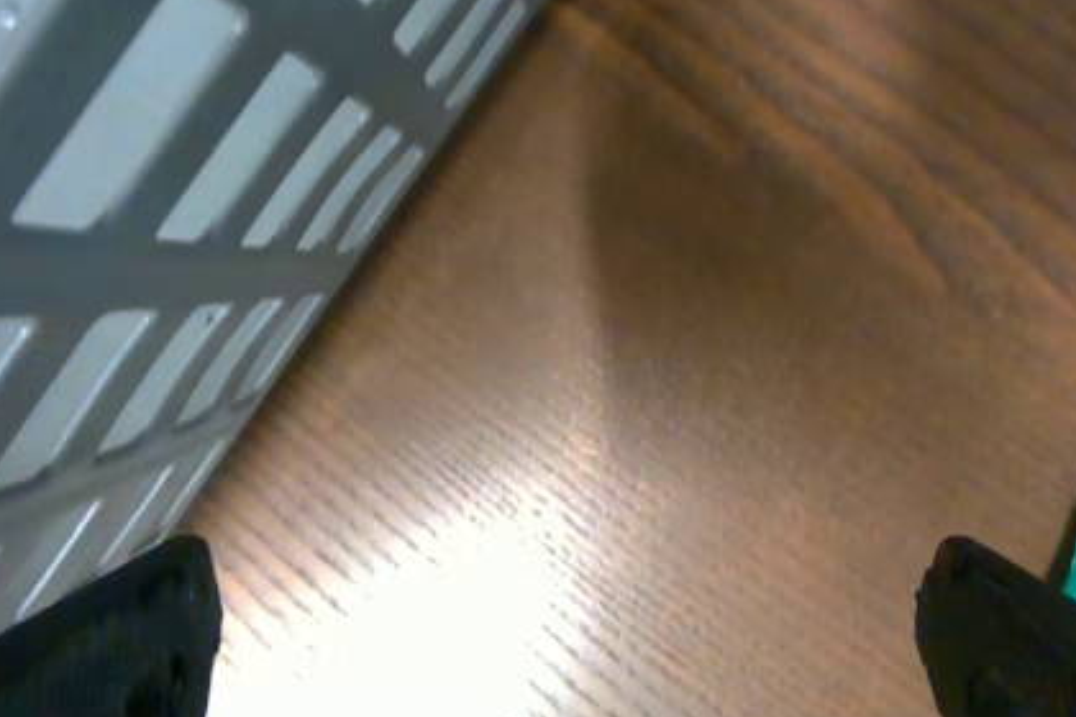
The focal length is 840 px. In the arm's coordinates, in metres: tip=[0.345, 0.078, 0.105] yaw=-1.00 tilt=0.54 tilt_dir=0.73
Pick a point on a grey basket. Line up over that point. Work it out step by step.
Grey basket: at (8, 121)
Going straight down, the gripper lands at: (603, 459)
Error right in the picture ≈ -0.051 m
Error up in the picture ≈ 0.047 m
Picture right, in the arm's axes = (cos(yaw), sin(yaw)) = (cos(-1.00), sin(-1.00)) = (0.540, -0.841)
Picture up, in the arm's axes = (-sin(yaw), cos(yaw)) = (0.841, 0.540)
Move = error right * picture right + error up * picture up = -0.051 * (0.540, -0.841) + 0.047 * (0.841, 0.540) = (0.012, 0.068) m
New position = tip + move = (0.345, 0.078) + (0.012, 0.068) = (0.357, 0.146) m
Length of the move = sqrt(0.012^2 + 0.068^2) = 0.069 m
Lined up before moving (within 0.02 m)? 0.069 >= 0.02, so no
